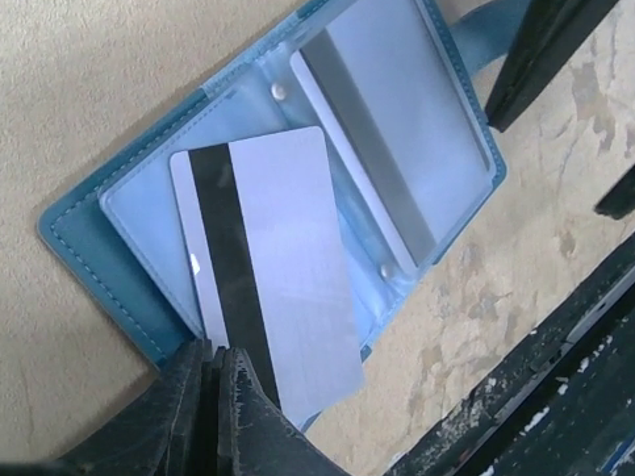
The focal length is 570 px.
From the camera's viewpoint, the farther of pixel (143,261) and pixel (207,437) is pixel (143,261).
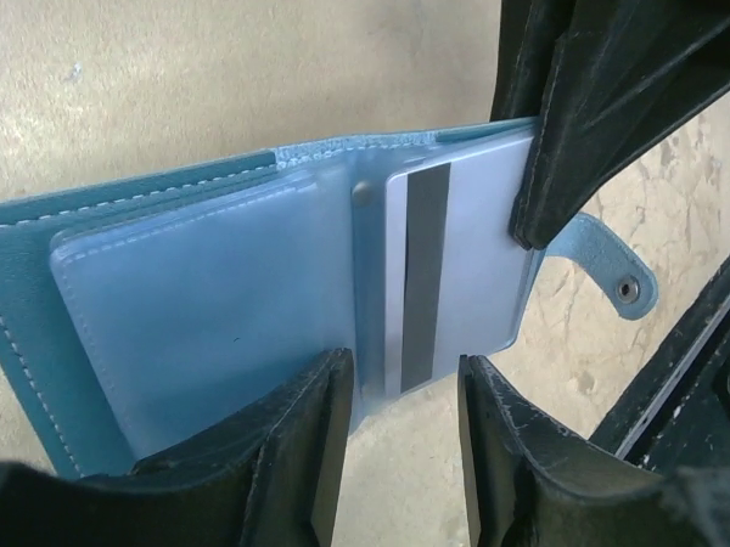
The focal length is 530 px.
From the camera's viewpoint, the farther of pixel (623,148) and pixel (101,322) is pixel (623,148).
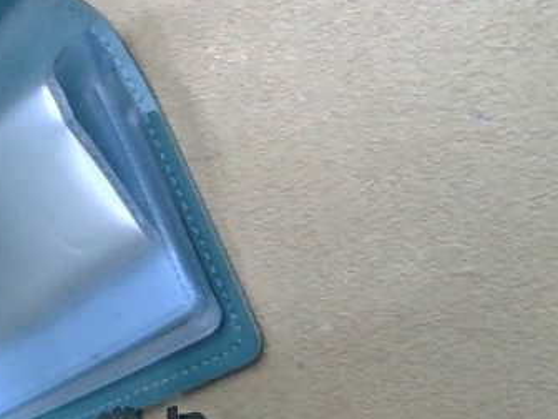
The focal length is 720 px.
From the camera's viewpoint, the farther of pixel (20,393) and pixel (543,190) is pixel (20,393).
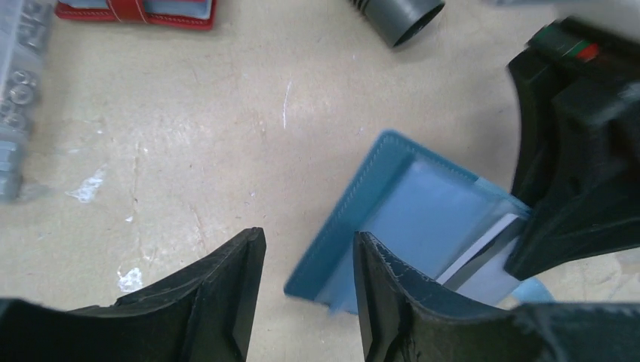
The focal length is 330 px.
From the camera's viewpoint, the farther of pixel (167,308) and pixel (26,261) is pixel (26,261).
